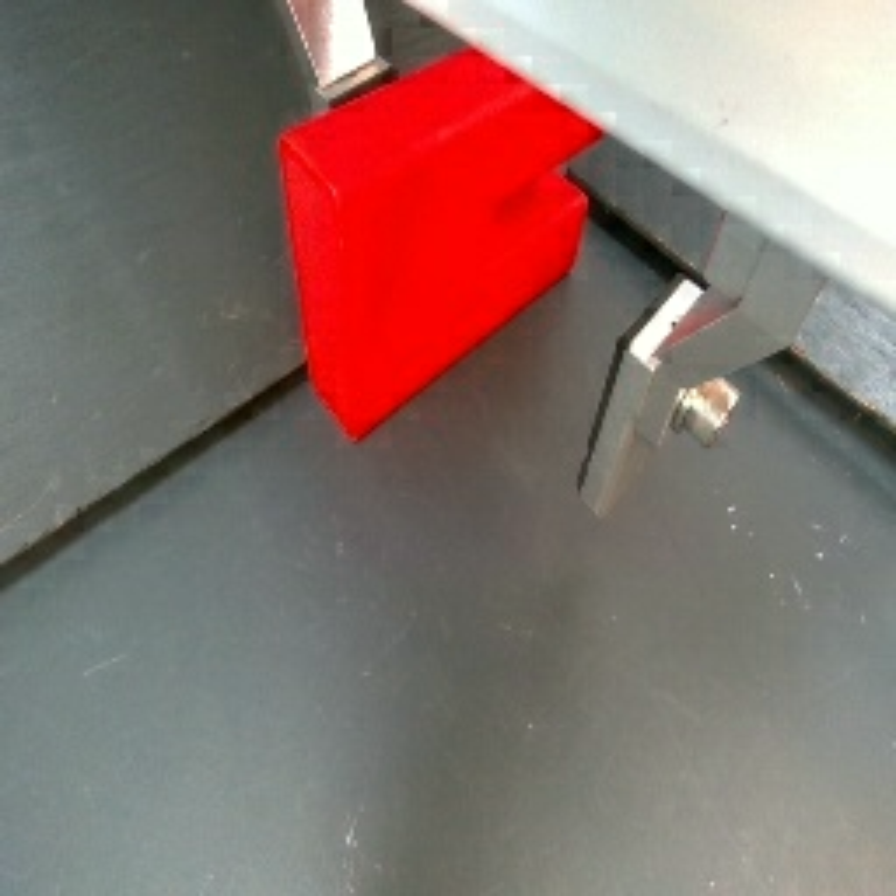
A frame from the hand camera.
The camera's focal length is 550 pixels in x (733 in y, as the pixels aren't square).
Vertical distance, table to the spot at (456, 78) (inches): 2.5
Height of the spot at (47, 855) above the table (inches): 0.0
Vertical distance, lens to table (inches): 5.1
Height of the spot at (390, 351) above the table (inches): 0.8
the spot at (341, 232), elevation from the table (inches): 2.2
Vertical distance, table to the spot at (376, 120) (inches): 2.5
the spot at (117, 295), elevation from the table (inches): 1.3
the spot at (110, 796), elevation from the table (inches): 0.0
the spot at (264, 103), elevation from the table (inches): 1.9
